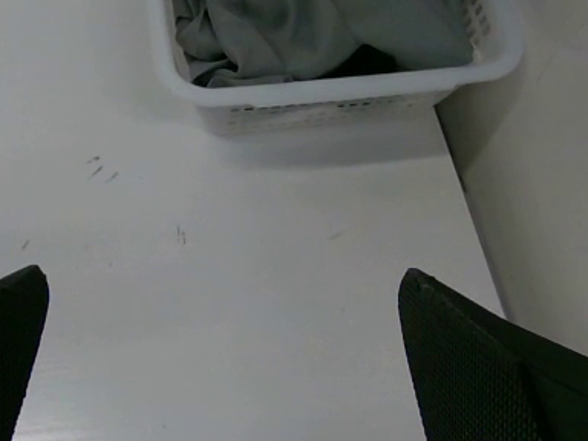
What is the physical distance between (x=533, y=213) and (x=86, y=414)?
0.353 meters

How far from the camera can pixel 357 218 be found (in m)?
0.483

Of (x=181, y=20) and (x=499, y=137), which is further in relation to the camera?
(x=499, y=137)

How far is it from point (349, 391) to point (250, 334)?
0.080 metres

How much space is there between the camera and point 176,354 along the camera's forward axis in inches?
16.61

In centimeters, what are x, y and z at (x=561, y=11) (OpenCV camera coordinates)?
(17.4, -13.7, 40.2)

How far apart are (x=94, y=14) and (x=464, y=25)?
0.323m

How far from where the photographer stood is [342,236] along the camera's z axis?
0.475m

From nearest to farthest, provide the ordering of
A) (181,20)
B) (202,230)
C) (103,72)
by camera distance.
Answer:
(181,20) < (202,230) < (103,72)

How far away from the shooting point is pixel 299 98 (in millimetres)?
404

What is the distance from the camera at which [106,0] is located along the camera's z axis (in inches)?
21.32

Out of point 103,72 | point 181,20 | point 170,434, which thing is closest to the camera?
point 170,434

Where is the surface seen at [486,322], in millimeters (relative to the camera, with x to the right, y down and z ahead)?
(33, 18, 108)

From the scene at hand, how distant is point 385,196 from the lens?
494 mm

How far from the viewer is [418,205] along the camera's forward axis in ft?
1.623

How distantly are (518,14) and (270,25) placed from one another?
0.596 ft

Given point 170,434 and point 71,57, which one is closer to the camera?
point 170,434

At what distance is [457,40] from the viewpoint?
0.430 metres

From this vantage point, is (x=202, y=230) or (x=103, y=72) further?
(x=103, y=72)

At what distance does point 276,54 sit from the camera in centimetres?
41.0

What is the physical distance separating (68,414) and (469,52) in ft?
1.225

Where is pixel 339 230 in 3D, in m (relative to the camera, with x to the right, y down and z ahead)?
(0.035, 0.008, 0.477)
